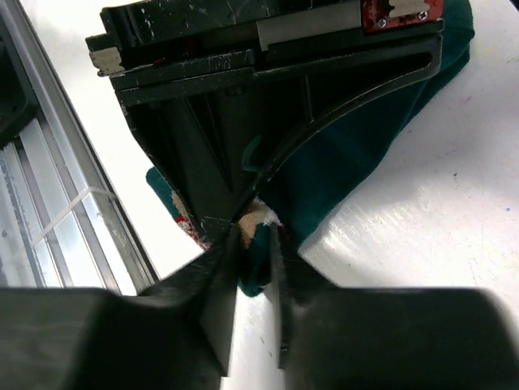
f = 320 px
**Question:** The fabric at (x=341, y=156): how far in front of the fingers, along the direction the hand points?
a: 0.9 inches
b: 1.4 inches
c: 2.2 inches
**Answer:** b

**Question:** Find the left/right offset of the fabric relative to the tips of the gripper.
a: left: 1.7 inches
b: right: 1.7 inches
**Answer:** b

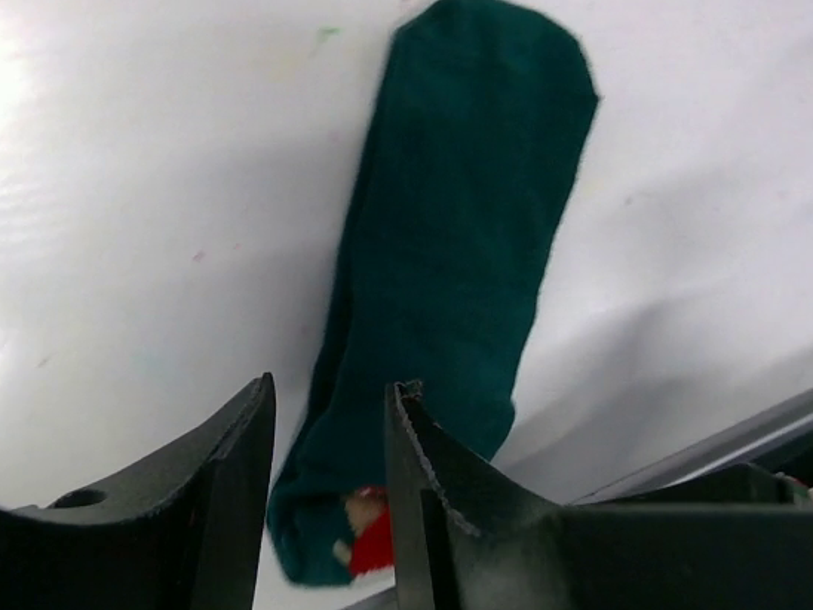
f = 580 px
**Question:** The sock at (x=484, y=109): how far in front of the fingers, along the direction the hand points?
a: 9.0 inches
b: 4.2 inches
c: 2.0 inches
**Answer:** b

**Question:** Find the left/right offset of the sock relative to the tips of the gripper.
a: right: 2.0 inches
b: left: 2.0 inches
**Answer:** a

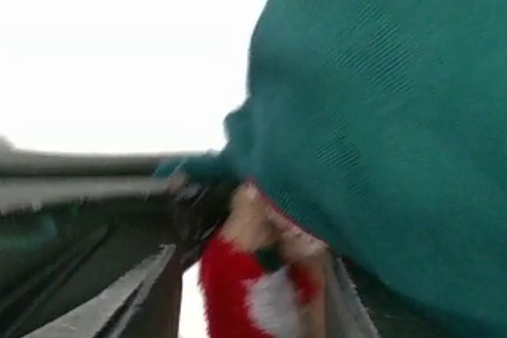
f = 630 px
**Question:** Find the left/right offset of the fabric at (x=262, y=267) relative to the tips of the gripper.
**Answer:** right: 0.1 inches

